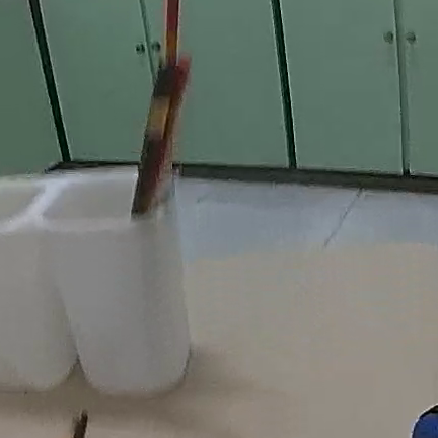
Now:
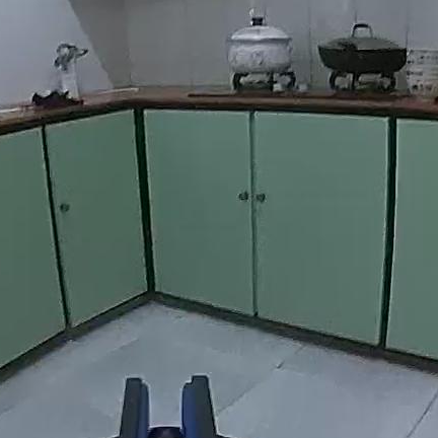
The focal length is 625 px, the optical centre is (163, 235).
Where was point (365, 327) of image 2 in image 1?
[274, 153]
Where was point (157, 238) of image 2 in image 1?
[65, 109]
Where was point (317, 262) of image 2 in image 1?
[219, 98]
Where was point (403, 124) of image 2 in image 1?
out of view
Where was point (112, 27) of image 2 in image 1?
out of view
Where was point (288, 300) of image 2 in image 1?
[197, 141]
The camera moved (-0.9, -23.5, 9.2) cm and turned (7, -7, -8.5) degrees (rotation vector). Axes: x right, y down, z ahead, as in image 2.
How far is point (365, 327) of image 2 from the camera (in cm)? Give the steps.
Match in image 1: (274, 153)
Lens distortion: too large to triangulate
Estimated depth ~ 182.8 cm
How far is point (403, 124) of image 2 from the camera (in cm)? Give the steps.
Match in image 1: out of view, so can't triangulate
Estimated depth ~ 157.5 cm
